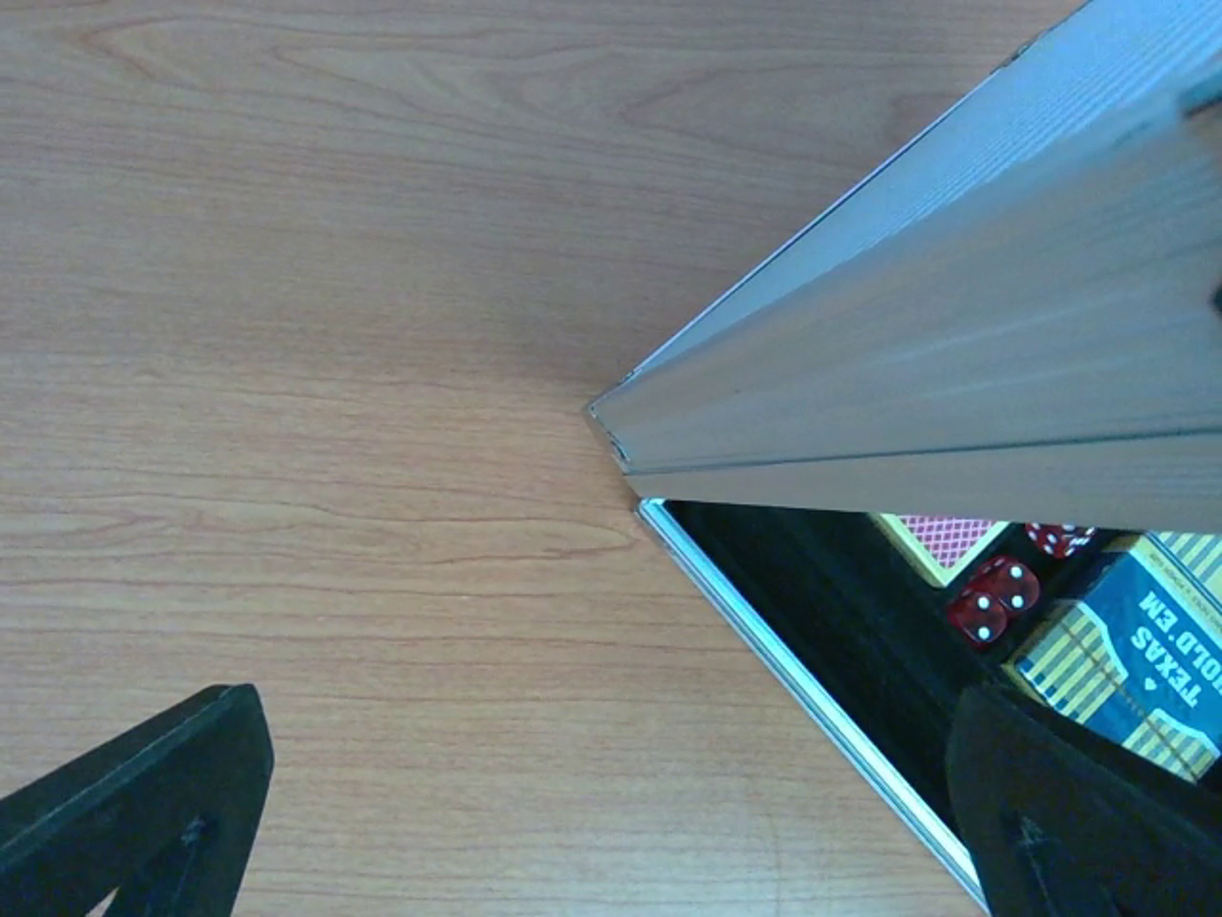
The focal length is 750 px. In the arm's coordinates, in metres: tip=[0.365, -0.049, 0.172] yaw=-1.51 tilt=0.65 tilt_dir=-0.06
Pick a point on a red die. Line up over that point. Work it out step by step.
Red die: pixel (1058, 543)
Spot straight below the gripper: (567, 665)
Offset right in the picture: about 0.165 m
Offset up in the picture: about 0.040 m
Picture right, in the arm's axes = (cos(yaw), sin(yaw)) = (cos(-1.51), sin(-1.51)) = (0.061, -0.998)
Picture up, in the arm's axes = (-sin(yaw), cos(yaw)) = (0.998, 0.061)
Move = offset right * picture right + offset up * picture up = 0.165 * (0.061, -0.998) + 0.040 * (0.998, 0.061) = (0.050, -0.162) m
Goal = tip + move = (0.365, -0.049) + (0.050, -0.162) = (0.415, -0.211) m
Length of the move = sqrt(0.050^2 + (-0.162)^2) = 0.170 m
Lined up to begin with (within 0.02 m)? 0.170 >= 0.02, so no
